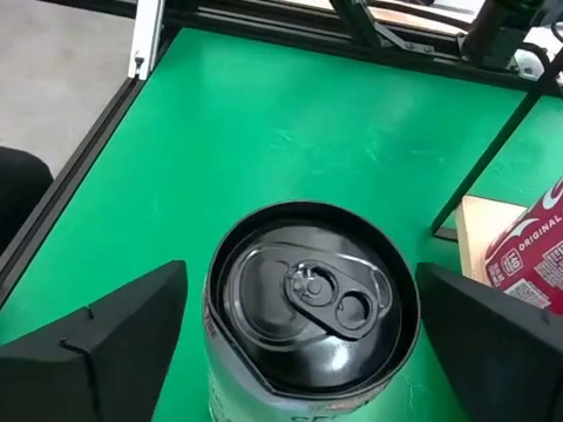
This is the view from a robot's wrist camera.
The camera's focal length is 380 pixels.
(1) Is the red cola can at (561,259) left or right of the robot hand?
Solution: Right
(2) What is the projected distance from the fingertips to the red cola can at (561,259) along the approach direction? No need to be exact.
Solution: About 0.06 m
